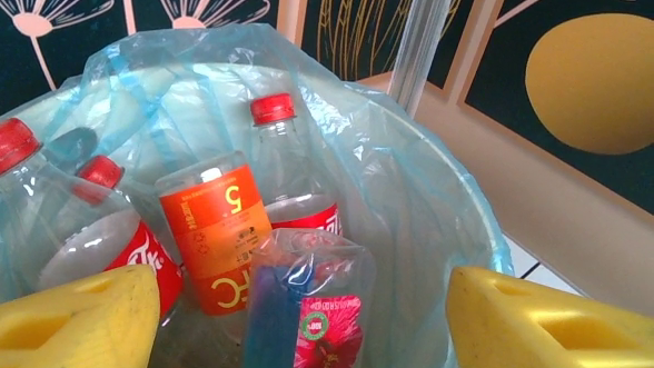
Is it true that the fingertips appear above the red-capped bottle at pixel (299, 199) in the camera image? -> no
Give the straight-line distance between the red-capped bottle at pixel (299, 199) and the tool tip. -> 213 millimeters
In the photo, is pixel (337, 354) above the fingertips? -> no
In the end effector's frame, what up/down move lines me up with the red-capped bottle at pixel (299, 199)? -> down 109 millimeters
